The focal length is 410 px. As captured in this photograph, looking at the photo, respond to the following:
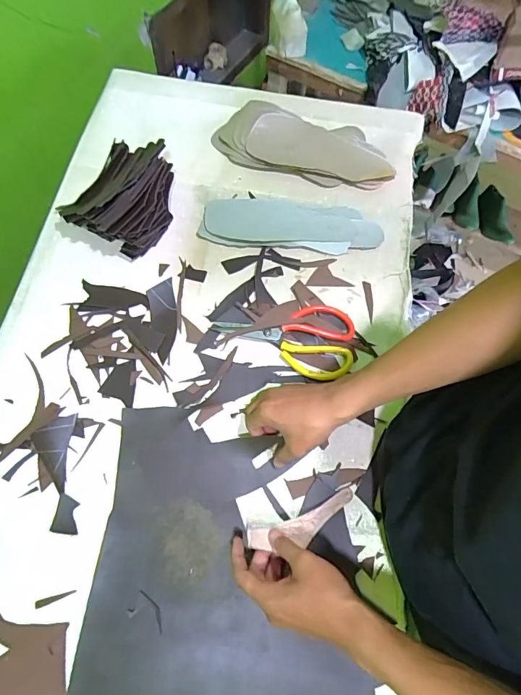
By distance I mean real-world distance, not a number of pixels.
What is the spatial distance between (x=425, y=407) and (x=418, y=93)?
824 mm

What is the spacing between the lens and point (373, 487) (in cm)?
53.3

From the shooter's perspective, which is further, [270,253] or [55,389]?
[270,253]

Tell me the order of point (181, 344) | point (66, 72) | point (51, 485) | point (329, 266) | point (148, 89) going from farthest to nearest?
point (66, 72)
point (148, 89)
point (329, 266)
point (181, 344)
point (51, 485)

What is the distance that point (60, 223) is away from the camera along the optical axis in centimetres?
65.0

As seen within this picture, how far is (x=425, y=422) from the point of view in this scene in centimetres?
42.9

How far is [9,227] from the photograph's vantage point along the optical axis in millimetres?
1020

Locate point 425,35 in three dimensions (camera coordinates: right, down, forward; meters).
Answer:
(0.396, -0.748, 0.972)

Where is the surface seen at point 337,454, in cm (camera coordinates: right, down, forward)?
(10.4, 14.4, 54.9)

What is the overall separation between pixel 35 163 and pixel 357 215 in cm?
81.8

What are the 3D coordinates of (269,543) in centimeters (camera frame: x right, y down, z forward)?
(1.0, 22.2, 46.1)

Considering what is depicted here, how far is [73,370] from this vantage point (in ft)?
1.873

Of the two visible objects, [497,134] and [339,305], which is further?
[497,134]

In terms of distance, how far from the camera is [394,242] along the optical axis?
67.4 centimetres

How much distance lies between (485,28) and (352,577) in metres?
1.194

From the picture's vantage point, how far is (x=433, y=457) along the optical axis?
0.398 meters

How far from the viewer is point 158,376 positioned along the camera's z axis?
574 millimetres

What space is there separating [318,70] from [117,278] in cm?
77.0

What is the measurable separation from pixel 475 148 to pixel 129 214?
0.829 m

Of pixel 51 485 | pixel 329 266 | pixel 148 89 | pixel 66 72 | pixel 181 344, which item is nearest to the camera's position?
pixel 51 485

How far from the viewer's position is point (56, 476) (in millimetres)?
517

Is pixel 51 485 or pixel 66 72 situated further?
pixel 66 72

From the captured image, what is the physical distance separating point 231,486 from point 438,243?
132.3cm
